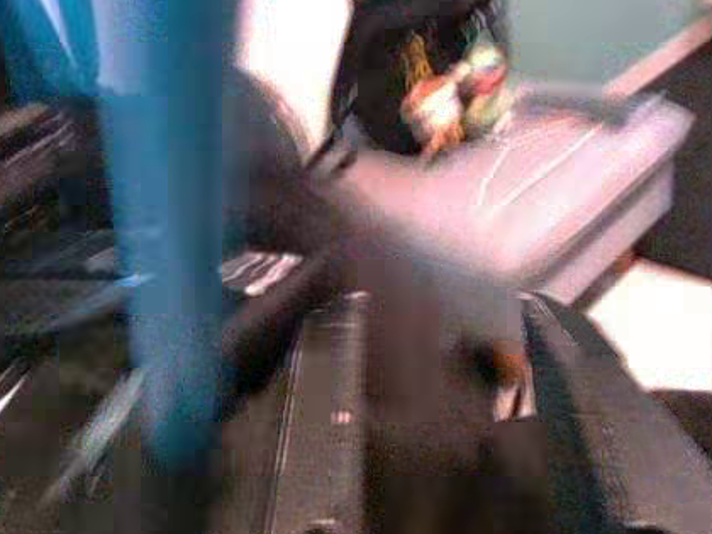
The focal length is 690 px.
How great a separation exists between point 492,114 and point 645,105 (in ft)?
0.726

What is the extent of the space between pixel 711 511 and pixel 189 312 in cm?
5.6

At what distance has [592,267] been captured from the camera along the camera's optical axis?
0.916 meters

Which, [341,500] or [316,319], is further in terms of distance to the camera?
[316,319]

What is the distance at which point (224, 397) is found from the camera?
0.082 m

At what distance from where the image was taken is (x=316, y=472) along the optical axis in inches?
2.82

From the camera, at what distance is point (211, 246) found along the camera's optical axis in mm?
73

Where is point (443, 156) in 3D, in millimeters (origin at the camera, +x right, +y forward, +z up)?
(135, 1056, 171)

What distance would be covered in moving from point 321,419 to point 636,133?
0.996m

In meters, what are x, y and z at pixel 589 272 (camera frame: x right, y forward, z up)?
(0.312, 0.916, -0.006)

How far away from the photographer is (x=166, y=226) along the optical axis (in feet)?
0.226

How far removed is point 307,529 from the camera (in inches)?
2.63

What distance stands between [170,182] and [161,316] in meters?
0.016

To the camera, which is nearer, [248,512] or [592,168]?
[248,512]

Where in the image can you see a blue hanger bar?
[165, 166]

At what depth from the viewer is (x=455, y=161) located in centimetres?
103.9

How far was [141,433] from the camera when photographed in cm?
8.1

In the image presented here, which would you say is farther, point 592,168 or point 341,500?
point 592,168
